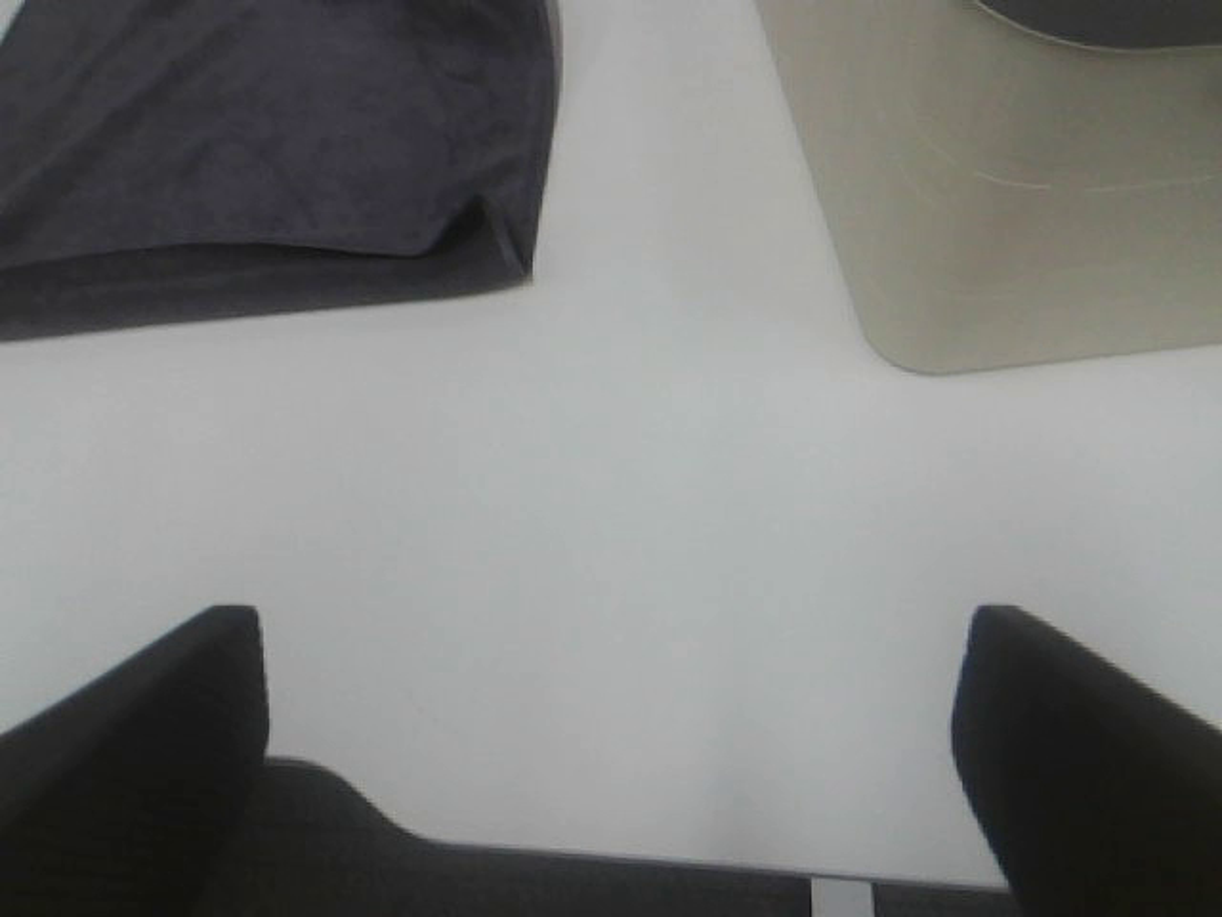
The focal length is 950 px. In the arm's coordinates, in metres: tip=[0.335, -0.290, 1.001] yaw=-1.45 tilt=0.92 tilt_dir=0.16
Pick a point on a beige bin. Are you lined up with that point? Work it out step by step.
Beige bin: pixel (1020, 182)
Spot straight below the gripper: (636, 898)
Gap right in the picture ~ 0.135 m
Gap up in the picture ~ 0.201 m
Picture right, in the arm's axes = (cos(yaw), sin(yaw)) = (cos(-1.45), sin(-1.45)) = (0.121, -0.993)
Picture up, in the arm's axes = (-sin(yaw), cos(yaw)) = (0.993, 0.121)
Move = gap right * picture right + gap up * picture up = 0.135 * (0.121, -0.993) + 0.201 * (0.993, 0.121) = (0.216, -0.110) m
New position = tip + move = (0.335, -0.290) + (0.216, -0.110) = (0.551, -0.400) m
Length of the move = sqrt(0.216**2 + (-0.110)**2) = 0.242 m
Lined up (within 0.02 m)? 0.242 >= 0.02, so no
